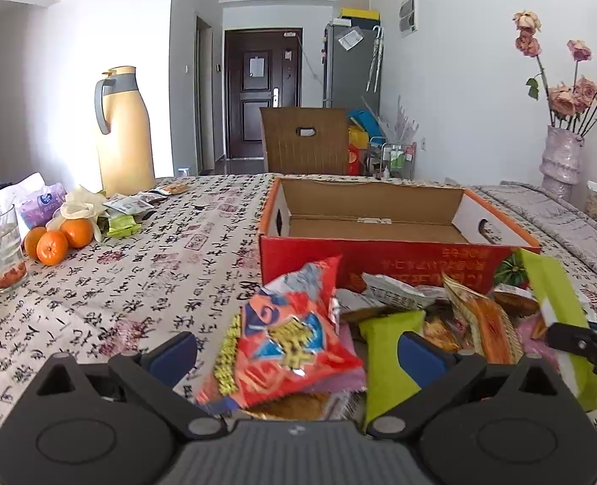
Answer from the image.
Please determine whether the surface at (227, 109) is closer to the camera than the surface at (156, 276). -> nope
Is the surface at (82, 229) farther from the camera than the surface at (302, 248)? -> yep
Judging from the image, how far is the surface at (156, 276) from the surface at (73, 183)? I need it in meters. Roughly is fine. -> approx 3.24 m
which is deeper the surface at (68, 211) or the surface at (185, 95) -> The surface at (185, 95) is further.
